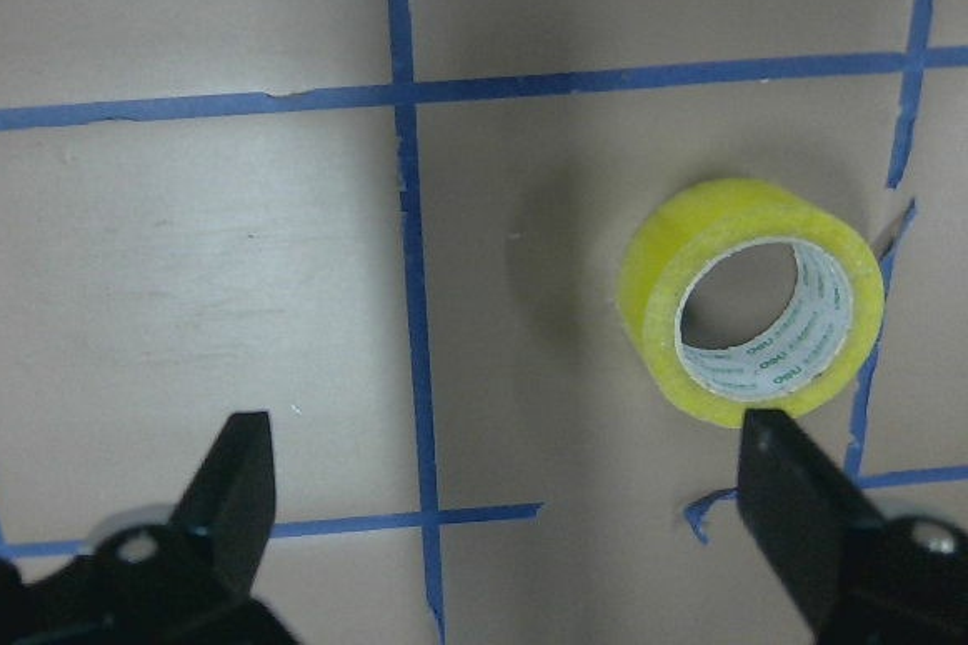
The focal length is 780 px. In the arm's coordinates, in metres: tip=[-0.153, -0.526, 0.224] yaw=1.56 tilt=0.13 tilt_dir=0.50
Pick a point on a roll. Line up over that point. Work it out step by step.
Roll: pixel (798, 362)
Going straight down, the gripper lands at: (453, 179)
Error right in the image ≈ 0.164 m
Error up in the image ≈ -0.088 m
Image right, in the arm's axes = (cos(yaw), sin(yaw)) = (cos(1.56), sin(1.56)) = (0.011, 1.000)
Image up, in the arm's axes = (-sin(yaw), cos(yaw)) = (-1.000, 0.011)
Move = error right × image right + error up × image up = 0.164 × (0.011, 1.000) + (-0.088) × (-1.000, 0.011) = (0.090, 0.163) m
New position = tip + move = (-0.153, -0.526) + (0.090, 0.163) = (-0.063, -0.363) m
Distance to move = √(0.090² + 0.163²) = 0.186 m
Lined up before the move (within 0.02 m)? 0.186 ≥ 0.02, so no
